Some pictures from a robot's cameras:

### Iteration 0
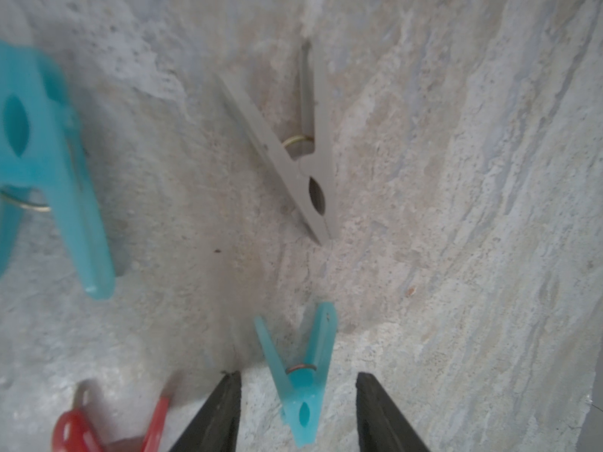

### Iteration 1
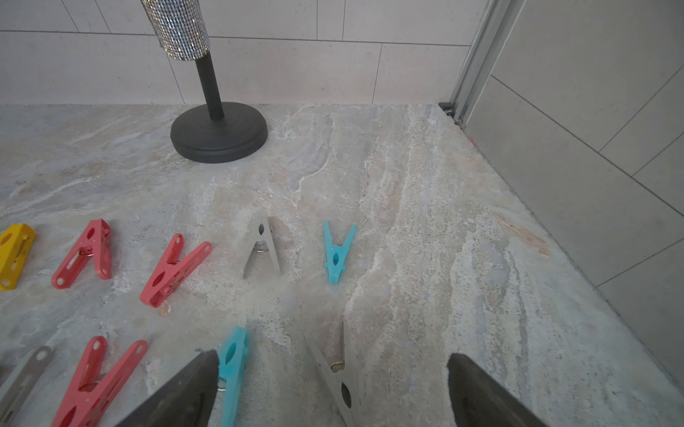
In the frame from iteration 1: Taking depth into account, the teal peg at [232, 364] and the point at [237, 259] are 3.1 inches apart.
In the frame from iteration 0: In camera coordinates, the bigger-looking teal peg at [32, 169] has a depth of 2.2 inches.
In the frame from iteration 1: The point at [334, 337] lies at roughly 6.5 inches from the camera.
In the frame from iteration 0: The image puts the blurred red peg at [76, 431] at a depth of 3.0 inches.
